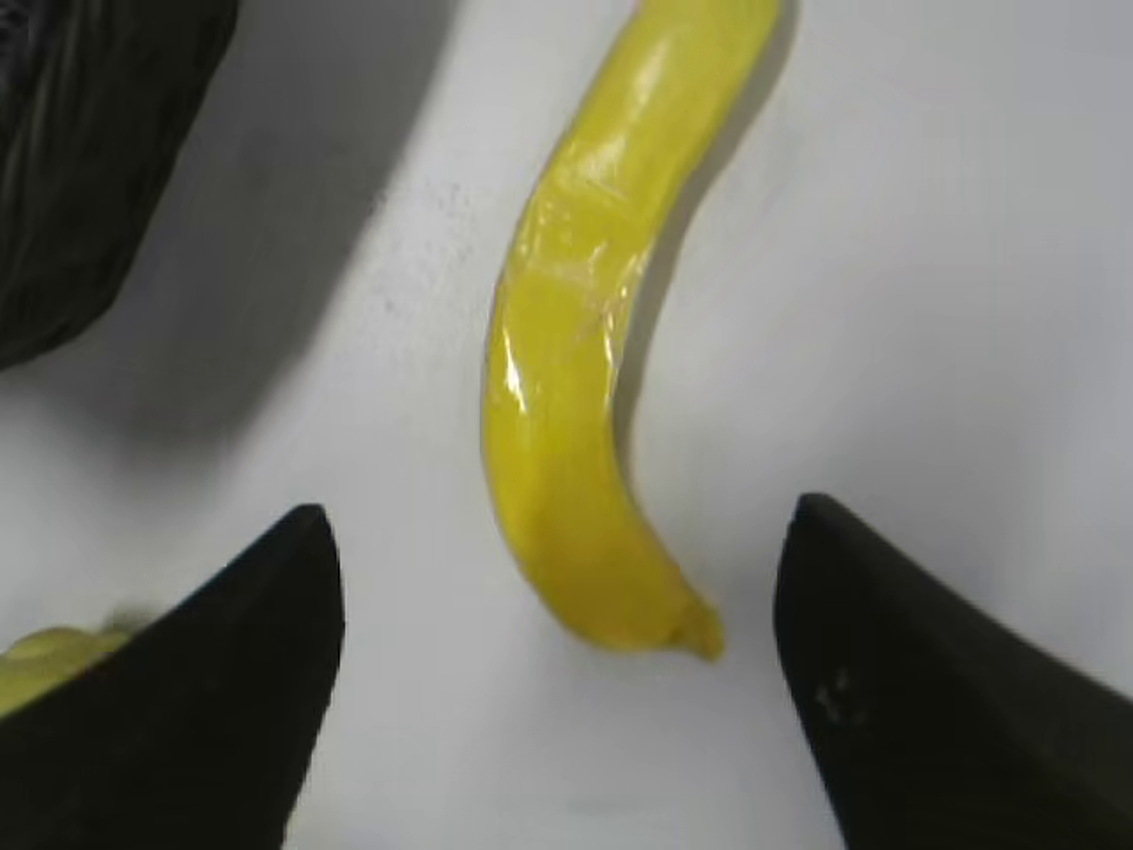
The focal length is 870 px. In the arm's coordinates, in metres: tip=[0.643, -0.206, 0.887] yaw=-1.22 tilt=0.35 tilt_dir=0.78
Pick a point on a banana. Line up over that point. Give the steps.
Banana: pixel (567, 392)
Going straight down, the gripper lands at: (607, 466)
Error right in the picture ≈ -0.010 m
Error up in the picture ≈ 0.017 m
Picture right, in the arm's axes = (cos(yaw), sin(yaw)) = (cos(-1.22), sin(-1.22)) = (0.344, -0.939)
Picture up, in the arm's axes = (-sin(yaw), cos(yaw)) = (0.939, 0.344)
Move = error right × picture right + error up × picture up = -0.010 × (0.344, -0.939) + 0.017 × (0.939, 0.344) = (0.013, 0.015) m
Target = tip + move = (0.643, -0.206) + (0.013, 0.015) = (0.656, -0.191) m
Length of the move = √(0.013² + 0.015²) = 0.01985 m
Lined up already (within 0.02 m)? 0.01985 < 0.02, so yes
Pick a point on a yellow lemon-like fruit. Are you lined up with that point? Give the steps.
Yellow lemon-like fruit: pixel (45, 664)
Going straight down, the gripper lands at: (607, 466)
Error right in the picture ≈ -0.136 m
Error up in the picture ≈ -0.050 m
Picture right, in the arm's axes = (cos(yaw), sin(yaw)) = (cos(-1.22), sin(-1.22)) = (0.344, -0.939)
Picture up, in the arm's axes = (-sin(yaw), cos(yaw)) = (0.939, 0.344)
Move = error right × picture right + error up × picture up = -0.136 × (0.344, -0.939) + (-0.050) × (0.939, 0.344) = (-0.094, 0.111) m
Target = tip + move = (0.643, -0.206) + (-0.094, 0.111) = (0.549, -0.095) m
Length of the move = √((-0.094)² + 0.111²) = 0.145 m
Lined up (within 0.02 m)? 0.145 ≥ 0.02, so no
